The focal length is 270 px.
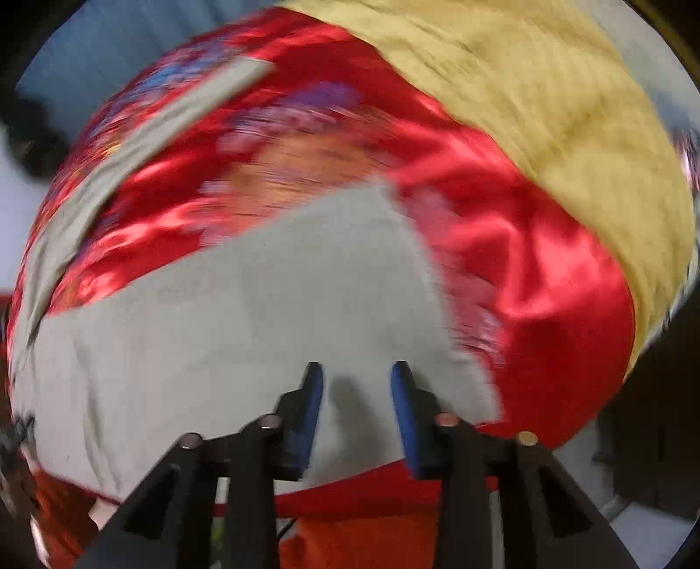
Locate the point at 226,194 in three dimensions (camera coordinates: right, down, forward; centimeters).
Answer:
(-9.4, -7.9, 17.2)

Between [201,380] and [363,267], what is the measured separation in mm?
114

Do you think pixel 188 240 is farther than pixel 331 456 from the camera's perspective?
Yes

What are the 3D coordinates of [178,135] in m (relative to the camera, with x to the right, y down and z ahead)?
(-0.202, -0.191, 0.218)

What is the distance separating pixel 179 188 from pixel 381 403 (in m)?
0.23

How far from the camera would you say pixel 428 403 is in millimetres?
84

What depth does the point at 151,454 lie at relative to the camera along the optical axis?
0.12 m

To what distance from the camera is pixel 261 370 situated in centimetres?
13.2

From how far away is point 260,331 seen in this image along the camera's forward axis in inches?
5.44

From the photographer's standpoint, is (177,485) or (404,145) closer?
(177,485)

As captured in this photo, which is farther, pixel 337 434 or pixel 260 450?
pixel 337 434

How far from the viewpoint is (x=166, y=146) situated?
0.21m

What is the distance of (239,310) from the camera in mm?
143

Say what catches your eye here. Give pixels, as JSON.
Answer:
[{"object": "yellow blanket", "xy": [547, 109]}, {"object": "red bedspread", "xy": [525, 262]}]

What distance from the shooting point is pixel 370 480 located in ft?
0.36

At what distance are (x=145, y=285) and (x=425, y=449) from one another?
0.676 ft

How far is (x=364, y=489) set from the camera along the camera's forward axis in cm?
10.9

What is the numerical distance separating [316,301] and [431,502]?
0.399ft
